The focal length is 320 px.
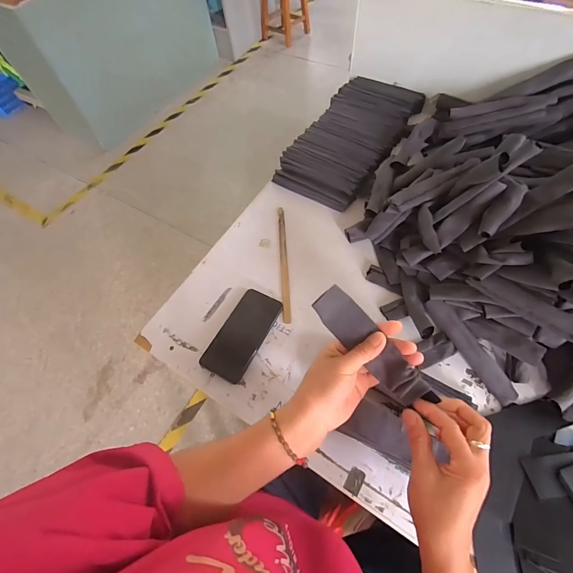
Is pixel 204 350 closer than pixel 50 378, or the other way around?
pixel 204 350

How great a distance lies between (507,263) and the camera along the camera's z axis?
0.478m

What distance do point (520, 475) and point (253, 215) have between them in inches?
24.83

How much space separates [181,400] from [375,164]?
1.114m

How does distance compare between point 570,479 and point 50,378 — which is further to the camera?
point 50,378

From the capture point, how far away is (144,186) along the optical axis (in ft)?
6.134

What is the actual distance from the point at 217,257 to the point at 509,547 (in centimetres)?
63.2

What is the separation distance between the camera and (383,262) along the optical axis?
0.624m

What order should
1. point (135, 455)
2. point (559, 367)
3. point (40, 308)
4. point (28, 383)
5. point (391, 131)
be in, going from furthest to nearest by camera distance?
point (40, 308)
point (28, 383)
point (391, 131)
point (559, 367)
point (135, 455)

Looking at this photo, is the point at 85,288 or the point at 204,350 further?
the point at 85,288

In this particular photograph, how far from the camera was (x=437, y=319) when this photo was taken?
542mm

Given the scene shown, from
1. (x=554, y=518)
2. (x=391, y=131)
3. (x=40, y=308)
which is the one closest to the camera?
(x=554, y=518)

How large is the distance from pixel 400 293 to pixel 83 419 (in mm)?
1382

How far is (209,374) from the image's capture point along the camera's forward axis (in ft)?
1.794

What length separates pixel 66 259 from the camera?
1.722 metres

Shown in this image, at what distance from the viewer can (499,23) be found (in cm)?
66.2

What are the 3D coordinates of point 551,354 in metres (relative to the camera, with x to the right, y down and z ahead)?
(0.435, 0.111, 0.523)

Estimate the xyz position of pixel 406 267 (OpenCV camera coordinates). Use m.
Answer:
(0.223, -0.036, 0.587)

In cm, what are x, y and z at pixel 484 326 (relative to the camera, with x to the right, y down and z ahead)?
(31.6, 6.3, 50.6)

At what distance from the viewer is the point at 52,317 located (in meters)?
1.542

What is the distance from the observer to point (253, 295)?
602 millimetres

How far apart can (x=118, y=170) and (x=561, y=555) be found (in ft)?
7.730

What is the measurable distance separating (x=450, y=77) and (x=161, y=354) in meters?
0.921
